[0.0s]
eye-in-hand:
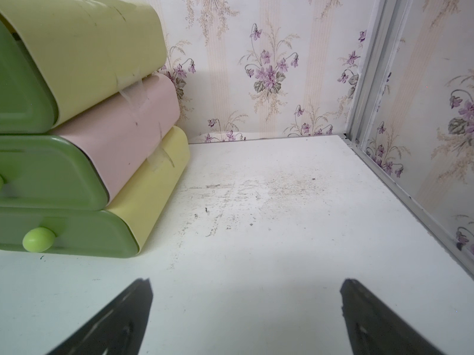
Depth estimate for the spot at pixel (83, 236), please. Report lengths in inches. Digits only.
8.8

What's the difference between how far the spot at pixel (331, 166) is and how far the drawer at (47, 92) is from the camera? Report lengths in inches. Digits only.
9.0

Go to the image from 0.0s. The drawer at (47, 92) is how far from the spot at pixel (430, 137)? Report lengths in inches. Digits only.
19.0

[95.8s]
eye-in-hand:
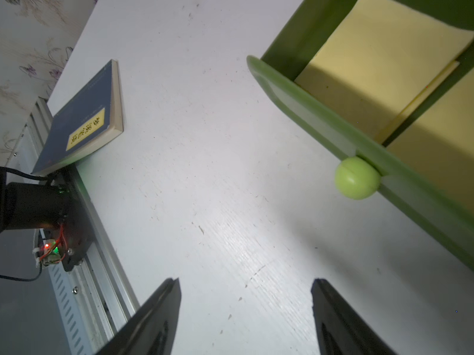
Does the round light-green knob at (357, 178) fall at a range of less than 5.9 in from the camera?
yes

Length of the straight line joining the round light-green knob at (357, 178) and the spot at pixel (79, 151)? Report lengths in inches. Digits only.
14.6

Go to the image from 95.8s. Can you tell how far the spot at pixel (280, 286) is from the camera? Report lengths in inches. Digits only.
6.3

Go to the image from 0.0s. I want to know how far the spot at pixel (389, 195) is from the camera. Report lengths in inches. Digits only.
11.6

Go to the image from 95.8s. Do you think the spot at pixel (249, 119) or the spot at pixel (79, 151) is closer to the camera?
spot at pixel (249, 119)

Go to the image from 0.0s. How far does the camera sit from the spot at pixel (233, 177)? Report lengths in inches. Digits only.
13.9

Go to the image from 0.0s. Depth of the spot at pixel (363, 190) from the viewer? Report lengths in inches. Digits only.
12.1

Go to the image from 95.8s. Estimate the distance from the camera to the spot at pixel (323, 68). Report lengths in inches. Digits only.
6.4

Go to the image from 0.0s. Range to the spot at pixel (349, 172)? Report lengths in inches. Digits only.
13.6

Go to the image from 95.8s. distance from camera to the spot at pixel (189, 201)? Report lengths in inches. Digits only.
8.5

